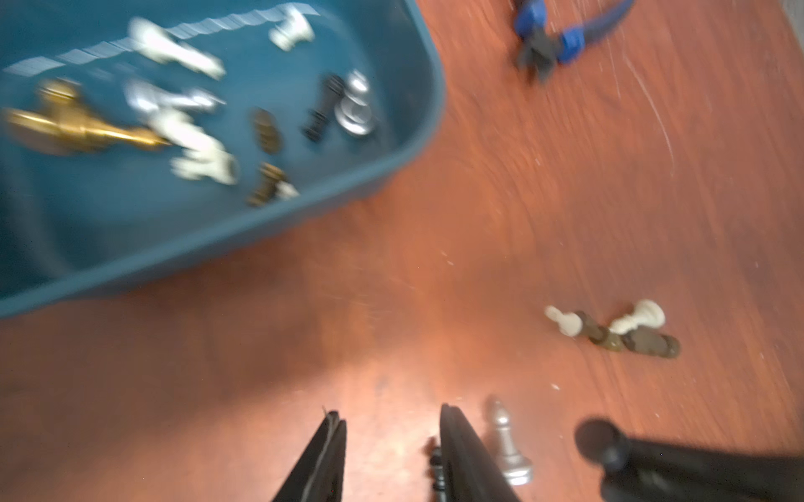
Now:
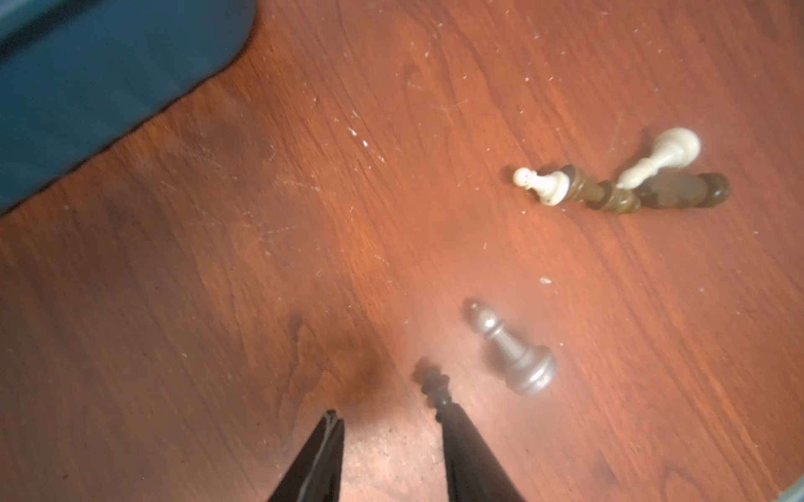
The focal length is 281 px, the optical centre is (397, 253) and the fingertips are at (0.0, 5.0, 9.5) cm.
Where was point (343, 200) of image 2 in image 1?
[429, 300]
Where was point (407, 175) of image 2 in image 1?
[474, 292]
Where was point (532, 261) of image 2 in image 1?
[548, 371]
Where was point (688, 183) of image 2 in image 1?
[655, 340]
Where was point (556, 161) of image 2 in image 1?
[573, 305]
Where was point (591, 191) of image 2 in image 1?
[593, 331]
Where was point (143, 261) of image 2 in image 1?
[282, 315]
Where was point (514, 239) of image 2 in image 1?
[538, 353]
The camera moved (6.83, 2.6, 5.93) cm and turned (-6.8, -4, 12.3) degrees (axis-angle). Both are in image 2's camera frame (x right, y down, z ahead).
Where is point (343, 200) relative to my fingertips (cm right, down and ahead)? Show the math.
Same point in image 1: (429, 300)
Lens distortion: small
With the camera's turn undone = (429, 300) rotated by (6.8, 4, -12.3) degrees = (454, 257)
Disparity in x = 454 - 343 = 111 px
Pixels from centre = 454 - 397 = 57 px
Depth = (focal length * move right - pixels from centre * move ahead) / disparity = (281 * 6.83 - 57 * 5.93) / 111 = (1919.23 - 338.01) / 111 = 1581.22 / 111 = 14.2 cm
Right of the camera ~ -2.7 cm
Down from the camera ~ -2.5 cm
Offset = (right, down, depth) - fingertips = (-2.7, -2.5, 14.2) - (0.0, 5.0, 9.5) = (-2.7, -7.5, 4.7) cm
Between the fingers? no
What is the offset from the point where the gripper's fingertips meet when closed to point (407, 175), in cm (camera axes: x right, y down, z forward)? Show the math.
Same point in image 1: (474, 292)
Lens distortion: small
With the camera's turn undone = (474, 292) rotated by (6.8, 4, -12.3) degrees = (498, 239)
Disparity in x = 498 - 407 = 91 px
Pixels from centre = 498 - 397 = 101 px
Depth = (focal length * move right - pixels from centre * move ahead) / disparity = (281 * 6.83 - 101 * 5.93) / 91 = (1919.23 - 598.93) / 91 = 1320.3 / 91 = 14.5 cm
Right of the camera ~ 0.5 cm
Down from the camera ~ -3.8 cm
Offset = (right, down, depth) - fingertips = (0.5, -3.8, 14.5) - (0.0, 5.0, 9.5) = (0.5, -8.8, 5.0) cm
Between the fingers? no
